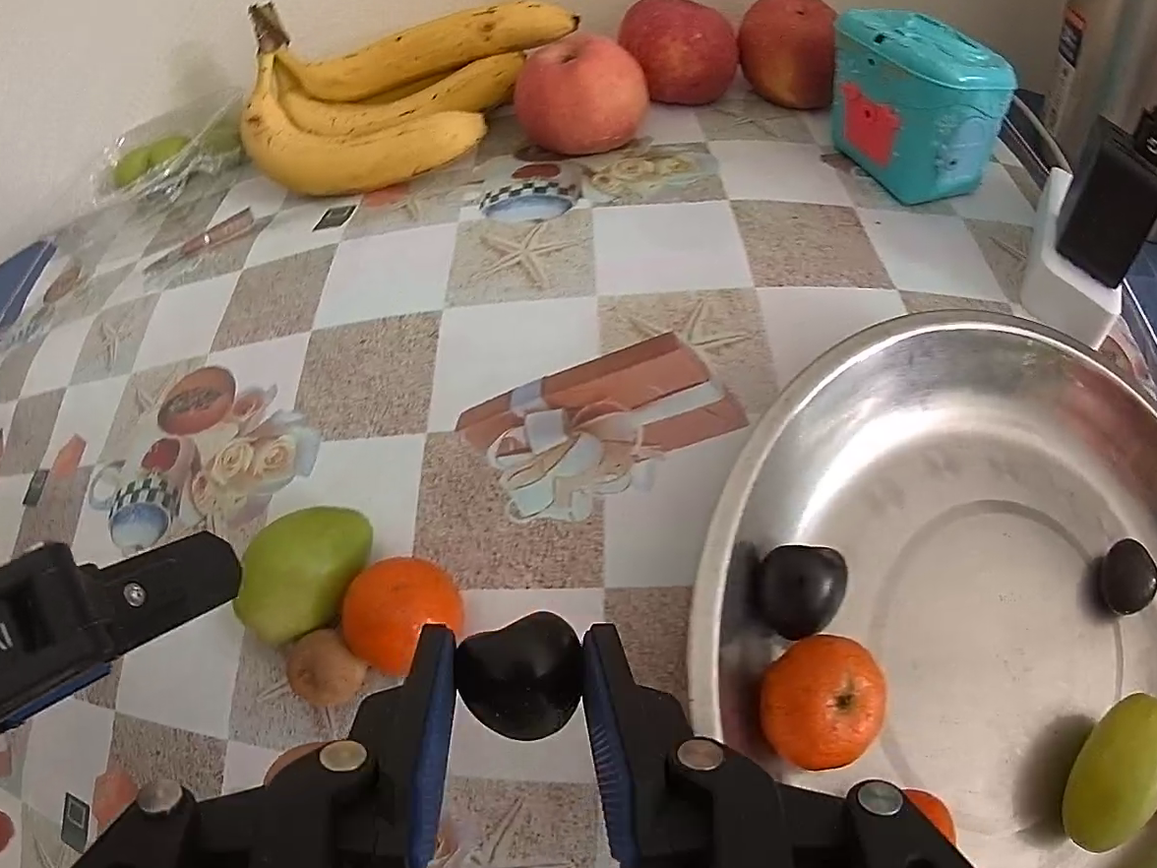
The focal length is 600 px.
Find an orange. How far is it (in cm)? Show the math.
Pixel: (402, 594)
Edge pixels: (348, 648), (449, 575)
Size in the image = sqrt((449 - 348)^2 + (648 - 575)^2) = 125 px
Actual size: about 3.8 cm
Depth = focal length * actual size / size in the image = 600 * 3.8 / 125 = 18.2 cm
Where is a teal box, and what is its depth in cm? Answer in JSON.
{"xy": [921, 97], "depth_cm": 17.9}
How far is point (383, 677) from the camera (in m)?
0.188
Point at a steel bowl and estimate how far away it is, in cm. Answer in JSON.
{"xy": [965, 457], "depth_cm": 17.4}
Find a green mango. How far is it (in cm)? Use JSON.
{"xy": [304, 559], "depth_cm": 17.9}
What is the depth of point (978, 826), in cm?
12.2
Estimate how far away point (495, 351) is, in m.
0.238
